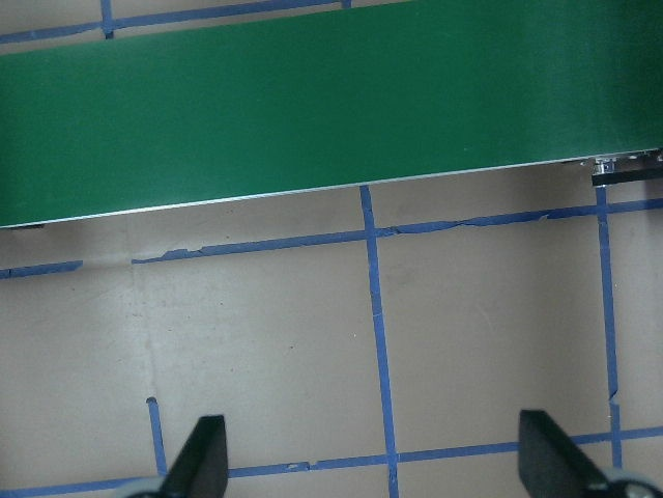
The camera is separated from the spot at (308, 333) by 19.9 inches.
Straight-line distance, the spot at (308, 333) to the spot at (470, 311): 6.7 inches.
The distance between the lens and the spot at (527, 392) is 19.9 inches.
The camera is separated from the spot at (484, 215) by 19.4 inches.
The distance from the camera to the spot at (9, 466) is 20.5 inches.
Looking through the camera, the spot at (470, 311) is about 19.7 inches away.
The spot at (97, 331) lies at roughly 20.0 inches from the camera.
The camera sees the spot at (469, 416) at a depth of 20.0 inches.
